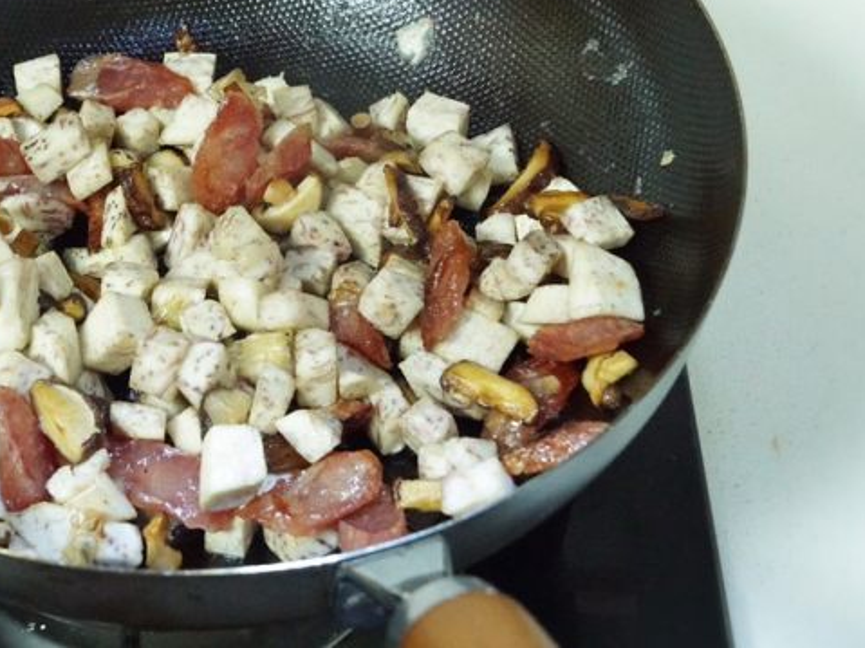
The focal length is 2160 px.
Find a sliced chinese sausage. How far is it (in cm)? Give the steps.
Position in the image: (320, 493)
Edge pixels: (246, 517), (383, 468)
Apparent span = sqrt((383 - 246)^2 + (517 - 468)^2) = 145 px
Physical span: about 4.1 cm
Depth = focal length * physical span / apparent span = 2160 * 4.1 / 145 = 61.1 cm
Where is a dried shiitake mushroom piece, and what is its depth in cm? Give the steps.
Position in the image: (490, 390)
Edge pixels: (445, 370), (535, 410)
Apparent span = sqrt((535 - 445)^2 + (410 - 370)^2) = 98 px
Physical span: about 2.9 cm
Depth = focal length * physical span / apparent span = 2160 * 2.9 / 98 = 63.9 cm
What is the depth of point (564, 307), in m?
0.646
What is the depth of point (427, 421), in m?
0.626
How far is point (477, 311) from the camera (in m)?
0.657
